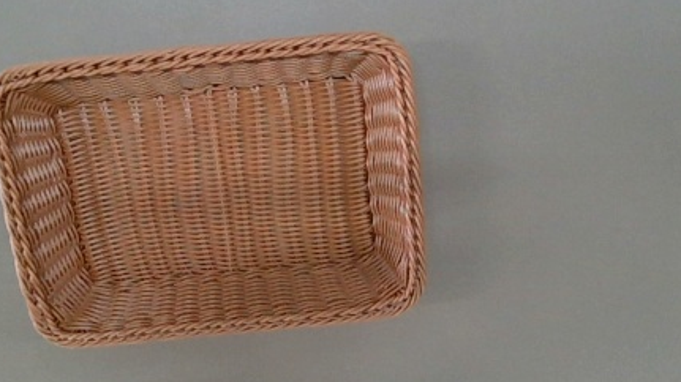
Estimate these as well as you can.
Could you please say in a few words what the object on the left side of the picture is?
An empty woven basket
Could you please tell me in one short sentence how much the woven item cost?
I'm afraid the photo can't tell me how much it cost.
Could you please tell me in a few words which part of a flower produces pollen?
The anther, part of the stamen
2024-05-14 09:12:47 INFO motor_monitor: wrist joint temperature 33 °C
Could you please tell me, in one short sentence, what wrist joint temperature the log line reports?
The log line reports a wrist joint temperature of 33 °C.
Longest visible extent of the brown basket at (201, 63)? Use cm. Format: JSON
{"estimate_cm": 34.5}
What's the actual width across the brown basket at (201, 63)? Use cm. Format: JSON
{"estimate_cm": 24.2}
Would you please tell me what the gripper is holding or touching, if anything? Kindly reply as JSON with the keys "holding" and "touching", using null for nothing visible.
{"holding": null, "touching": null}
